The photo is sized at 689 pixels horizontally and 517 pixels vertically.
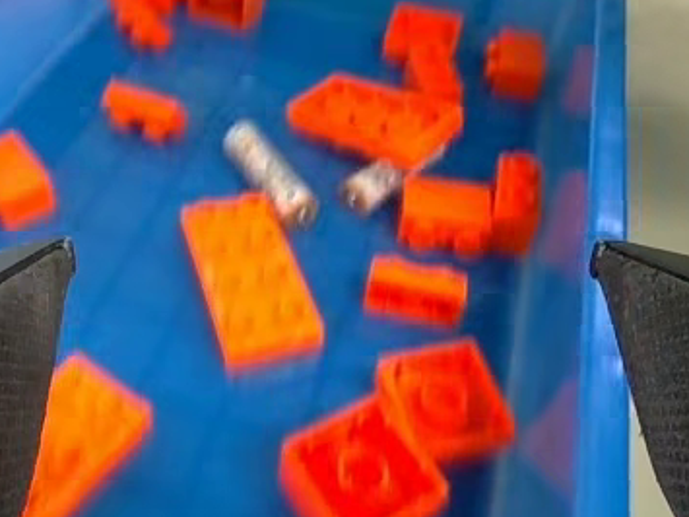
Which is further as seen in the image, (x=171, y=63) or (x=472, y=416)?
(x=171, y=63)

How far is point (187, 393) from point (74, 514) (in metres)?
0.046

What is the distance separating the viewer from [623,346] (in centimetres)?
10.4

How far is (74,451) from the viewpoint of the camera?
0.197 metres

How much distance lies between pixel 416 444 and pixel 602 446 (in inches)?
2.24

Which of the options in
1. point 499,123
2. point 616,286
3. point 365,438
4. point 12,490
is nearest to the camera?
point 12,490

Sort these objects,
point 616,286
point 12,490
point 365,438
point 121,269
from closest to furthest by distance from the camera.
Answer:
point 12,490, point 616,286, point 365,438, point 121,269

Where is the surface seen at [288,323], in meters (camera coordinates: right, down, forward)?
(-0.017, 0.019, 0.232)

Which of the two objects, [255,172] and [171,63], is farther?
[171,63]

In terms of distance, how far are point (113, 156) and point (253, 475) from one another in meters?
0.139

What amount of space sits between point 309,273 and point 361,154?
0.060m

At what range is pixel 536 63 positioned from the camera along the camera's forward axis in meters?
0.320

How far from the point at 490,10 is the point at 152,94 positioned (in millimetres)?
152

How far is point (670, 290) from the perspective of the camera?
3.50 inches

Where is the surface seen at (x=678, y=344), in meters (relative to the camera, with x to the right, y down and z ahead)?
(0.036, 0.009, 0.087)

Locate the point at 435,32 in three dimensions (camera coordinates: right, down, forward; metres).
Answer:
(0.039, -0.099, 0.333)

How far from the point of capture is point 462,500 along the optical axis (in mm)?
210

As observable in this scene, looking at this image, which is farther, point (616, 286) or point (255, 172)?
point (255, 172)

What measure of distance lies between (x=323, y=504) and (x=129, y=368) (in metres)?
0.077

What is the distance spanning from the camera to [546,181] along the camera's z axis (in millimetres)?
271

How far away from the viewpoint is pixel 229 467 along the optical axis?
21.3cm

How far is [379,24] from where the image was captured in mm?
353

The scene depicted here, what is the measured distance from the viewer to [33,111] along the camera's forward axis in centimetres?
29.7
